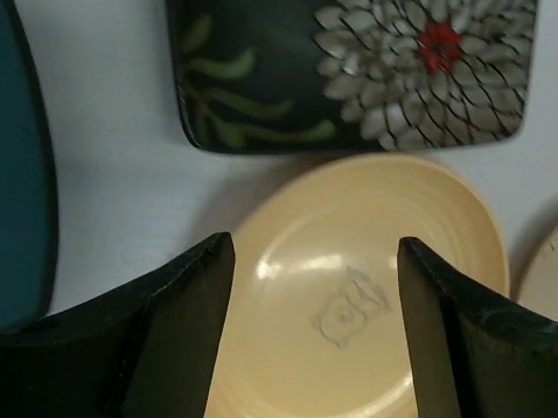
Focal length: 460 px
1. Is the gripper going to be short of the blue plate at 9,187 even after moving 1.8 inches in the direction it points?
No.
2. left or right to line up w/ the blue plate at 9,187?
Left.
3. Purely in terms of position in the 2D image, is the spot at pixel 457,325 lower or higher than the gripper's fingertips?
Lower.
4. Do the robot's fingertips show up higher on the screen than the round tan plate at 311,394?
Yes.
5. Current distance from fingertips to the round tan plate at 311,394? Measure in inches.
Roughly 6.3 inches.
